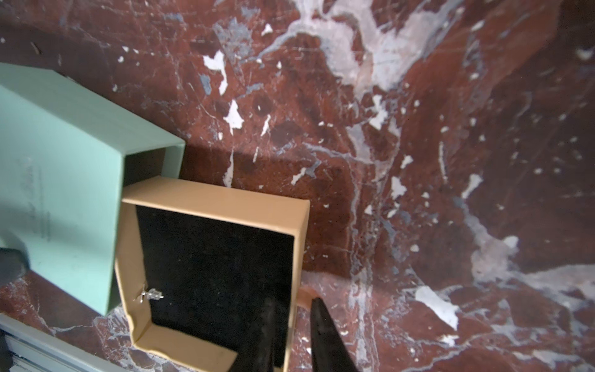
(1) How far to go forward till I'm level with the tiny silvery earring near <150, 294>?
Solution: around 1.6 centimetres
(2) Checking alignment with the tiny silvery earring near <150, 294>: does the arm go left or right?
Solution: left
